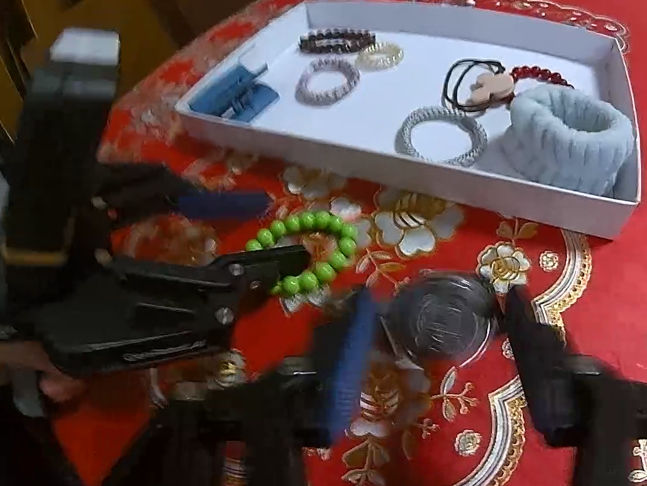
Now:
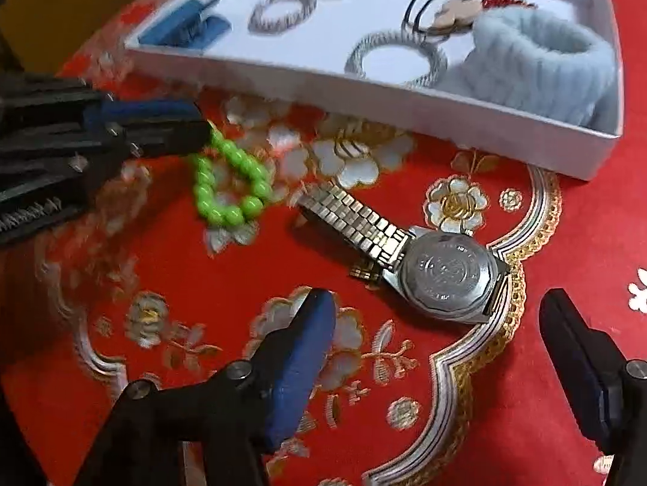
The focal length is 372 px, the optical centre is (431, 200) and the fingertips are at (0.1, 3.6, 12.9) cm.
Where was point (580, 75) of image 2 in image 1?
[605, 150]
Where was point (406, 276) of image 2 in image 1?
[468, 331]
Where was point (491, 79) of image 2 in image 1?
[528, 154]
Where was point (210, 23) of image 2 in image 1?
[258, 92]
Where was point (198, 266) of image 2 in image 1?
[275, 325]
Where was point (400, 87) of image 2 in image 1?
[450, 167]
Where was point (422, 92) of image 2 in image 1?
[470, 171]
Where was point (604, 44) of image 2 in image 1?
[623, 118]
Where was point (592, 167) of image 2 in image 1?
[616, 228]
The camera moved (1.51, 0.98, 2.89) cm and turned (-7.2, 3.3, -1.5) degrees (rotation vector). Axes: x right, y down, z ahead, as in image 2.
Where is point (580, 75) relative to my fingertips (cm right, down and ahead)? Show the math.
Same point in image 1: (605, 150)
Lens distortion: too large to triangulate
Estimated depth ≈ 14.8 cm
Right of the camera ≈ 6.6 cm
Down from the camera ≈ -5.5 cm
From the fingertips = (right, down, depth) − fingertips = (6.6, -5.5, 14.8) − (0.1, 3.6, 12.9) = (6.5, -9.1, 1.9) cm
Between the fingers? no
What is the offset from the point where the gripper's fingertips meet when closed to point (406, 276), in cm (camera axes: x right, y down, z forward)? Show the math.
Same point in image 1: (468, 331)
Lens distortion: small
With the camera's turn undone = (468, 331) rotated by (7.2, -3.3, 1.5) degrees = (443, 281)
Disparity in x = 443 − 406 = 37 px
Pixels from centre = 443 − 431 = 12 px
Depth = (focal length × move right − pixels from centre × move ahead) ÷ disparity = (372 × 1.51 − 12 × 2.89) ÷ 37 = (561.72 − 34.68) ÷ 37 = 527.04 ÷ 37 = 14.2 cm
Right of the camera = (x − centre x) × depth ÷ focal length = (406 − 431) × 14.2 ÷ 372 = -1.0 cm
Down from the camera = (y − centre y) × depth ÷ focal length = (276 − 200) × 14.2 ÷ 372 = 2.9 cm
From the fingertips = (right, down, depth) − fingertips = (-1.0, 2.9, 14.2) − (0.1, 3.6, 12.9) = (-1.1, -0.7, 1.3) cm
Between the fingers? maybe
